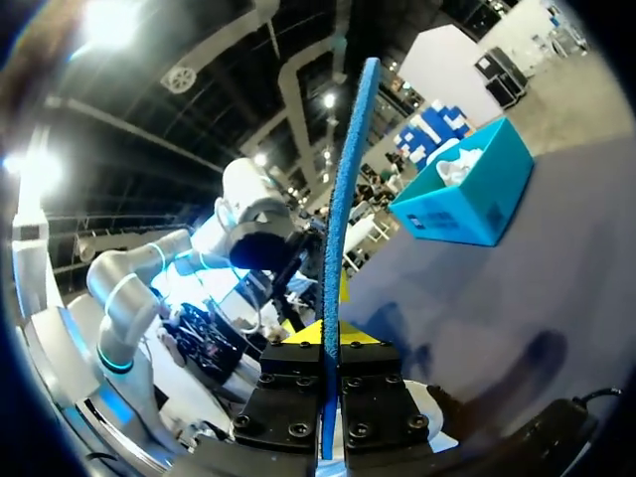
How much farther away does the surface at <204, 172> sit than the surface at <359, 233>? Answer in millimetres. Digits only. 2894
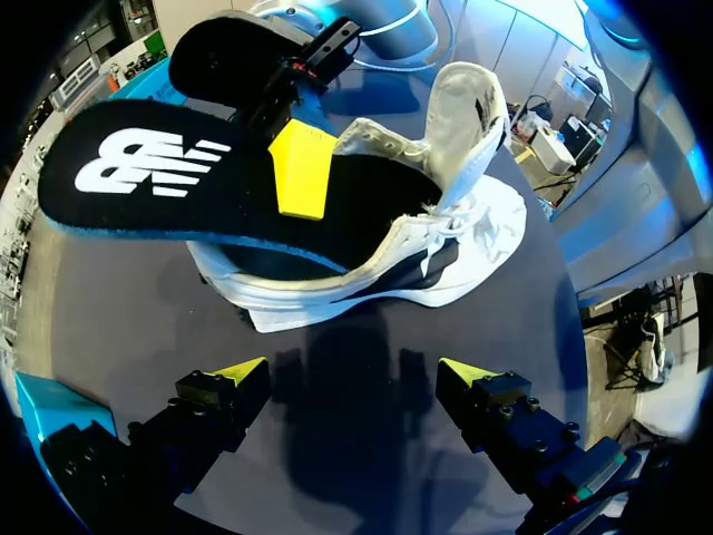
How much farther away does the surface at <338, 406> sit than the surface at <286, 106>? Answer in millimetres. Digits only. 89
